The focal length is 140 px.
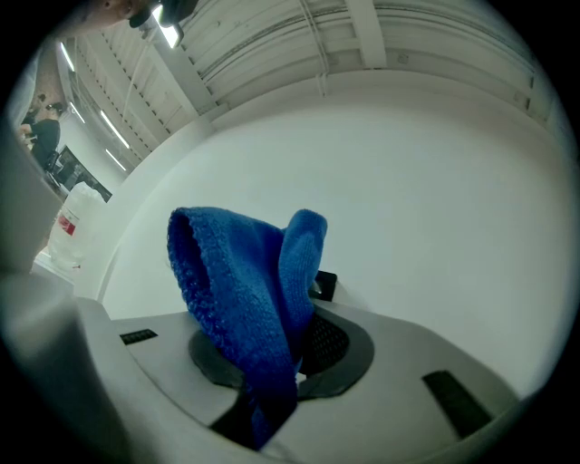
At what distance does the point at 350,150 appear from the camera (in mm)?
215

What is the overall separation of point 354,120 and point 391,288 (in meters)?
0.411

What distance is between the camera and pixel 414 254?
0.096 meters

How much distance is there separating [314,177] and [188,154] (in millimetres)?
1463

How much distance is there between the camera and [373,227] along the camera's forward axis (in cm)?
12.5

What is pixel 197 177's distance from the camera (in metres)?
0.460

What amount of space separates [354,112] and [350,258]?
466mm

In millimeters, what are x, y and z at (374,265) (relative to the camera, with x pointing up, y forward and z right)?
(-31, 107, 74)

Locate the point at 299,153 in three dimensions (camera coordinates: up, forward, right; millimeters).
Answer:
(163, 271, 20)

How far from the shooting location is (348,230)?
135mm

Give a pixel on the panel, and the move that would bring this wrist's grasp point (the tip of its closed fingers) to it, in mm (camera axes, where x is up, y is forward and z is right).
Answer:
[325,285], offset (5, 2, 37)

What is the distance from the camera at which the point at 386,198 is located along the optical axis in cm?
13.7

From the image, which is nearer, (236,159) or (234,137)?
(236,159)

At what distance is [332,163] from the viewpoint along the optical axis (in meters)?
0.210

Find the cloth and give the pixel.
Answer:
[240,291]

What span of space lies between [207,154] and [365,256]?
2.831 feet

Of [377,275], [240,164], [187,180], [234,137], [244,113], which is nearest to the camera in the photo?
[377,275]

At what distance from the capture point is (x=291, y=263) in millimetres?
81

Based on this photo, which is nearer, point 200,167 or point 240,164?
point 240,164
